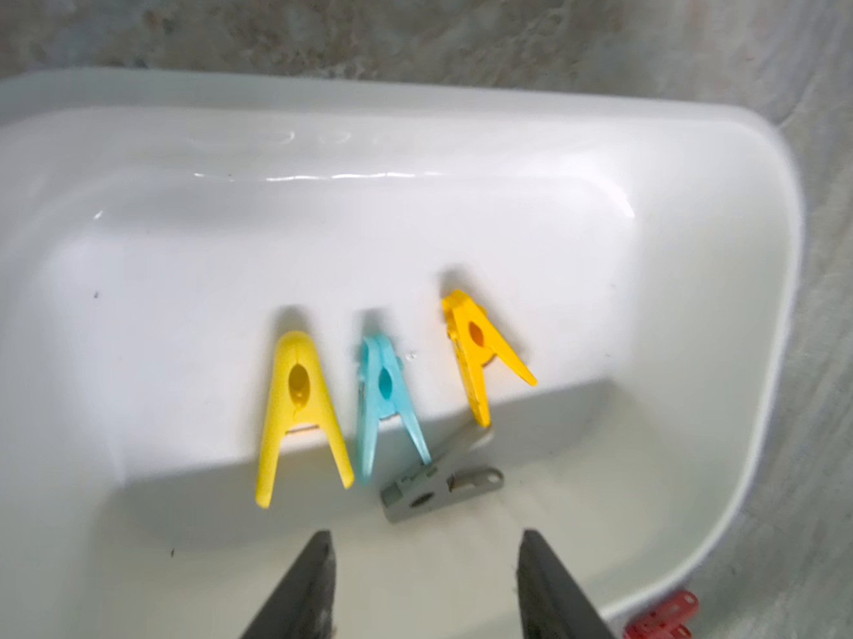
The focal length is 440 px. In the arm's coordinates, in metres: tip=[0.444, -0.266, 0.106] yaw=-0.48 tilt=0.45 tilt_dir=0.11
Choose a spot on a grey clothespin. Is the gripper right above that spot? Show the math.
Grey clothespin: pixel (440, 484)
Where the gripper would land: (346, 392)
Offset right in the picture ≈ 0.038 m
Offset up in the picture ≈ -0.045 m
Picture right, in the arm's axes = (cos(yaw), sin(yaw)) = (cos(-0.48), sin(-0.48)) = (0.887, -0.462)
Picture up, in the arm's axes = (-sin(yaw), cos(yaw)) = (0.462, 0.887)
Move = offset right × picture right + offset up × picture up = 0.038 × (0.887, -0.462) + (-0.045) × (0.462, 0.887) = (0.013, -0.057) m
Target = tip + move = (0.444, -0.266) + (0.013, -0.057) = (0.457, -0.323) m
Distance to move = √(0.013² + (-0.057)²) = 0.058 m
Lined up (within 0.02 m)? 0.058 ≥ 0.02, so no
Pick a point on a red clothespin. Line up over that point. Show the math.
Red clothespin: pixel (662, 621)
Where the gripper would land: (346, 392)
Offset right in the picture ≈ 0.200 m
Offset up in the picture ≈ -0.185 m
Picture right, in the arm's axes = (cos(yaw), sin(yaw)) = (cos(-0.48), sin(-0.48)) = (0.887, -0.462)
Picture up, in the arm's axes = (-sin(yaw), cos(yaw)) = (0.462, 0.887)
Move = offset right × picture right + offset up × picture up = 0.200 × (0.887, -0.462) + (-0.185) × (0.462, 0.887) = (0.092, -0.256) m
Target = tip + move = (0.444, -0.266) + (0.092, -0.256) = (0.536, -0.522) m
Distance to move = √(0.092² + (-0.256)²) = 0.272 m
Already lined up (within 0.02 m)? 0.272 ≥ 0.02, so no
